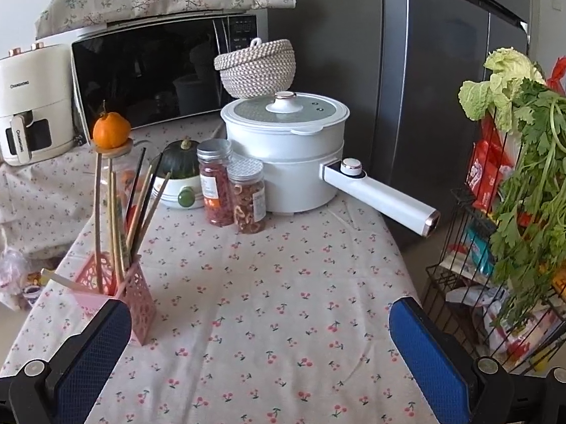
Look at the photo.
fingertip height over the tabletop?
0.234 meters

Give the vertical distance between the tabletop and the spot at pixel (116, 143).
0.145 meters

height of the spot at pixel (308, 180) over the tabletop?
0.080 meters

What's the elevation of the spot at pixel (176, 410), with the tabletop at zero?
0.000 meters

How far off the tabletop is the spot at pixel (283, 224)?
0.000 meters

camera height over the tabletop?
0.337 meters

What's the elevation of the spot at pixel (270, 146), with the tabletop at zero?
0.147 meters

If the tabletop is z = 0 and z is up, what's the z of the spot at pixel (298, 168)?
0.107 meters

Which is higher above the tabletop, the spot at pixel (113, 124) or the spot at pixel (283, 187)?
The spot at pixel (113, 124)

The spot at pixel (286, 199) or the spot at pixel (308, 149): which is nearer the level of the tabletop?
The spot at pixel (286, 199)

